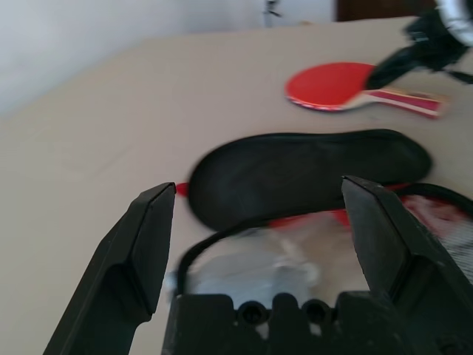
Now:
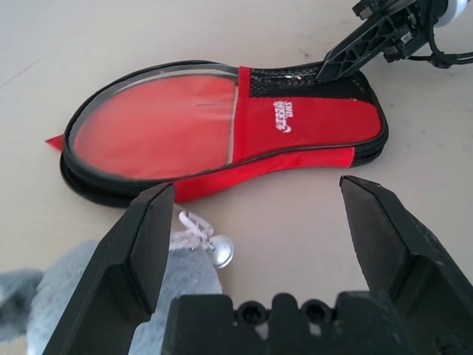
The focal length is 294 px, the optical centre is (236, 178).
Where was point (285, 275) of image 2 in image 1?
hidden
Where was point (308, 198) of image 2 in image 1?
hidden
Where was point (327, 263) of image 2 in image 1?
hidden
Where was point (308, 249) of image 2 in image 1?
hidden
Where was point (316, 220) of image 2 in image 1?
hidden
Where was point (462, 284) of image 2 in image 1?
on the gripper
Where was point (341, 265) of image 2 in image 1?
hidden
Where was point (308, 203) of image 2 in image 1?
hidden
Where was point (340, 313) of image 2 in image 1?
on the gripper
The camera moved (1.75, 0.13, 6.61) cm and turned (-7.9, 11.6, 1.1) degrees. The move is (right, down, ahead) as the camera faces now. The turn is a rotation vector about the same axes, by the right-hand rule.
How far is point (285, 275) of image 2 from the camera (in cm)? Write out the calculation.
Match in image 1: hidden, so can't triangulate
Depth by eye ≈ 18.1 cm
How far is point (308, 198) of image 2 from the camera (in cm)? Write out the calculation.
Match in image 1: hidden, so can't triangulate
Depth by eye ≈ 21.8 cm
